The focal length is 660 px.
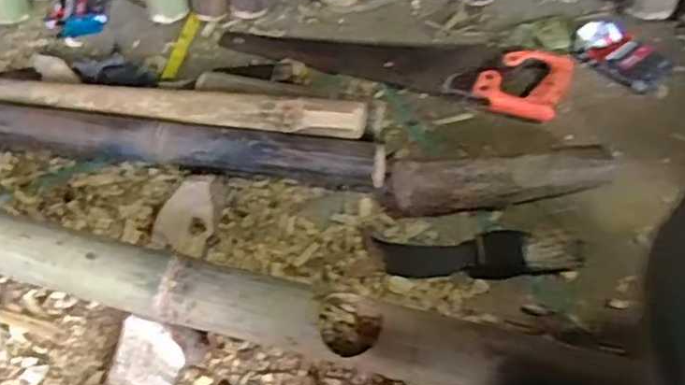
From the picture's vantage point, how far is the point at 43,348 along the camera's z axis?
704mm

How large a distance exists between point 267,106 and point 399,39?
0.284m

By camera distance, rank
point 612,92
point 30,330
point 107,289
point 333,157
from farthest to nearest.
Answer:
point 612,92, point 333,157, point 30,330, point 107,289

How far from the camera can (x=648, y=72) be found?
3.074 ft

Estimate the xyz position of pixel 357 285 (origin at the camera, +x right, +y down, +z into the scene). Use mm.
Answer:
(13, 104, 771)

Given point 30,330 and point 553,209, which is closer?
point 30,330

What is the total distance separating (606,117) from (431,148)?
23.1cm

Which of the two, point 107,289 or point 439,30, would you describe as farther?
point 439,30

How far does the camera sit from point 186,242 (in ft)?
2.459

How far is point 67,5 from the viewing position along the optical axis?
3.356 feet

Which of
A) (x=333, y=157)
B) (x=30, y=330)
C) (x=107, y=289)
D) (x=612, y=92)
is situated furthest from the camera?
(x=612, y=92)

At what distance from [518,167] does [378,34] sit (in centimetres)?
33.6

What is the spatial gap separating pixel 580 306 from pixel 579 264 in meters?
0.045

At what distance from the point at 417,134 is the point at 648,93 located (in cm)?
30.6

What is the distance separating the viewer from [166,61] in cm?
97.3

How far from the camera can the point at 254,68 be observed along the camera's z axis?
0.939 metres

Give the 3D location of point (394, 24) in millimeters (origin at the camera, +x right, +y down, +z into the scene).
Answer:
(76, -261, 1023)

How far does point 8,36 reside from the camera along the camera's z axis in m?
1.020

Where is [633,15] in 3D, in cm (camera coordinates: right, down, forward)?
(41.1, -25.9, 100.2)

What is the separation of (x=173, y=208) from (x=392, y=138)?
1.012 ft

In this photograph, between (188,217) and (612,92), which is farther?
(612,92)

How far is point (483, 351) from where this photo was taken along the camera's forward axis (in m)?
0.632

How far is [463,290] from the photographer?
769 mm
